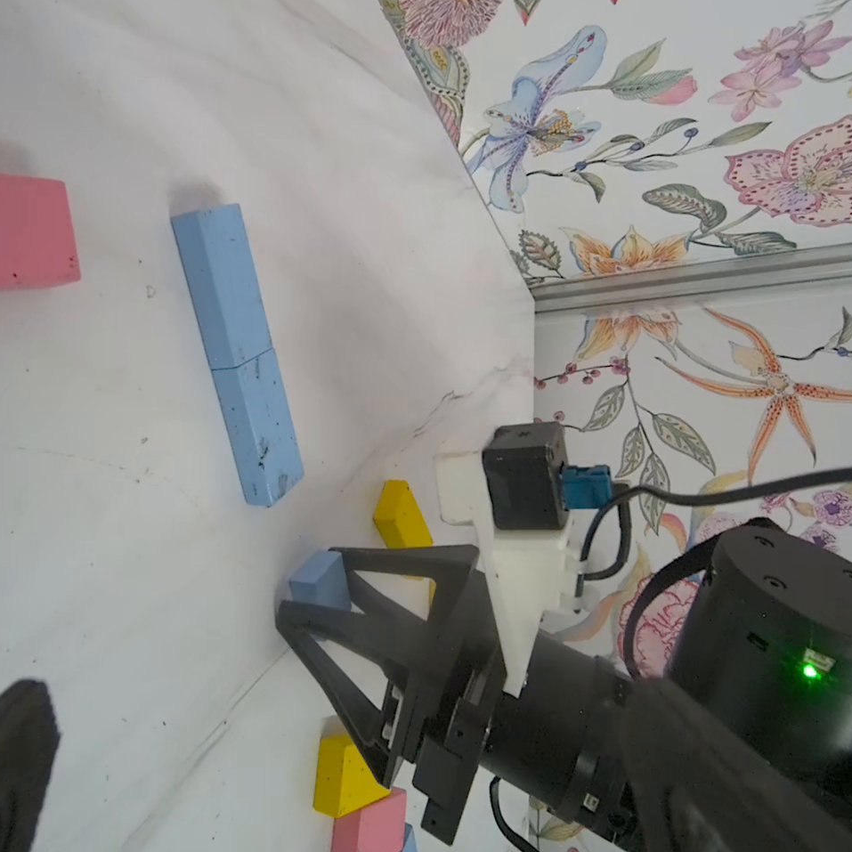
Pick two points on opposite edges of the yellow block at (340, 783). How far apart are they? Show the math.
True span ≈ 3.4 cm
Edges: (318, 753), (358, 808)
Span in the image = √((358 − 318)² + (808 − 753)²) = 68 px
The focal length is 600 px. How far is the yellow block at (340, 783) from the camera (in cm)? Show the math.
Depth = focal length × true span ÷ span in the image = 600 × 3.4 ÷ 68 = 30.0 cm
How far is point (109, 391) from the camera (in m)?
0.208
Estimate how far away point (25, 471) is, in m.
0.181
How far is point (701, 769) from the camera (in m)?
0.078
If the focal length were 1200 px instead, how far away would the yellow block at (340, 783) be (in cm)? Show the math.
Depth = focal length × true span ÷ span in the image = 1200 × 3.4 ÷ 68 = 60.0 cm
